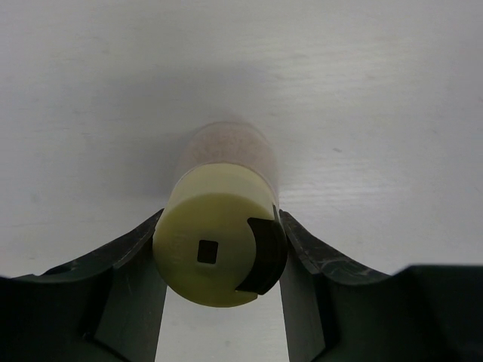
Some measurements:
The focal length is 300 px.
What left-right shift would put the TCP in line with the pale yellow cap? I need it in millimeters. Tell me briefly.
Looks like 5 mm left.
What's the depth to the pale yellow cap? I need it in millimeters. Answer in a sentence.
The camera is 103 mm from the pale yellow cap.
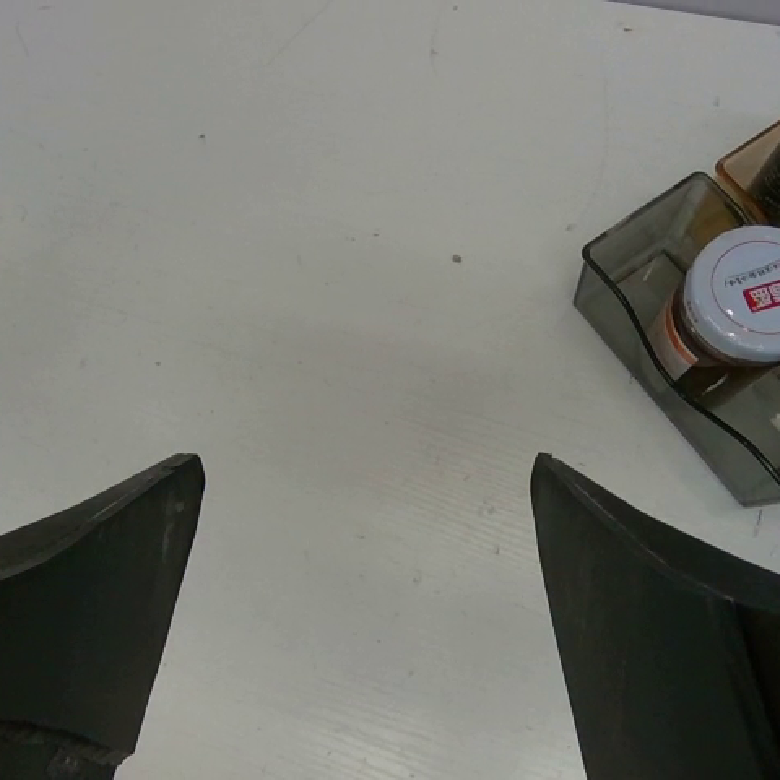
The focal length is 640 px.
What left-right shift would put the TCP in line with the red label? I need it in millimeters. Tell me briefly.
Looks like 172 mm right.
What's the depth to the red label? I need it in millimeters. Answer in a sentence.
The camera is 274 mm from the red label.
